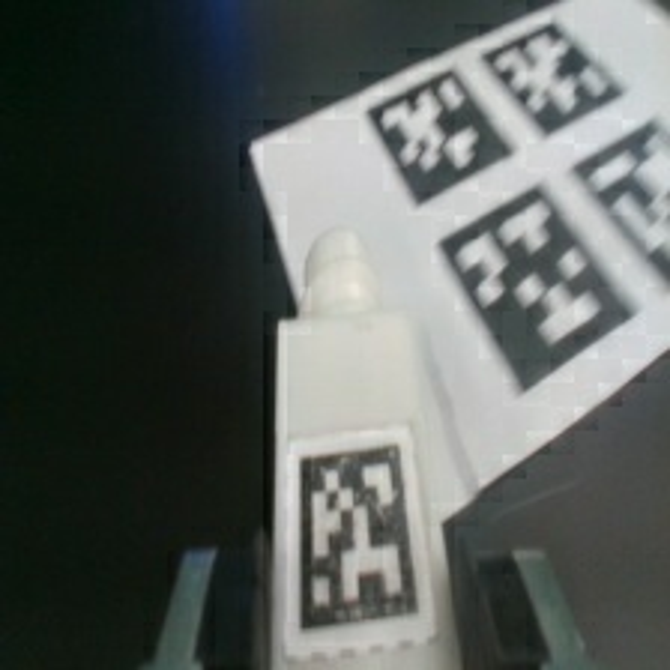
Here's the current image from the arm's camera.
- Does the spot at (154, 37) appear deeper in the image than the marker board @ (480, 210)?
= yes
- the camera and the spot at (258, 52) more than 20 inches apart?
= no
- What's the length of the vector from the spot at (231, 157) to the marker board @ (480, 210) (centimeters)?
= 10.6
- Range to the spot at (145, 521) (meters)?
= 0.132
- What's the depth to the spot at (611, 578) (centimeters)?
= 11.8
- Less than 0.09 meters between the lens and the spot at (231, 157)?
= no
